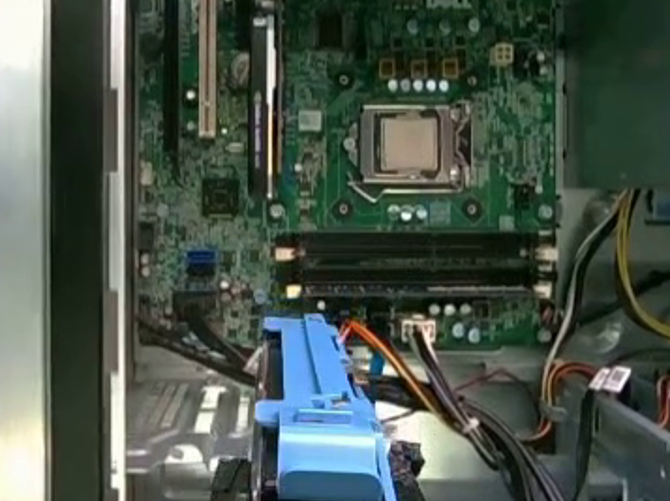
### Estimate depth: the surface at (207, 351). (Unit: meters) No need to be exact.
0.38

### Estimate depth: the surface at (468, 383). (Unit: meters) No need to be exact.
0.45

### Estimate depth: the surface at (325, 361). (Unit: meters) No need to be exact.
0.19

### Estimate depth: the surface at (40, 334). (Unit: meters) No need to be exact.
0.44

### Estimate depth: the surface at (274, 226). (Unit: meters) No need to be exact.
0.43

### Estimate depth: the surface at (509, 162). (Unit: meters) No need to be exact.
0.44

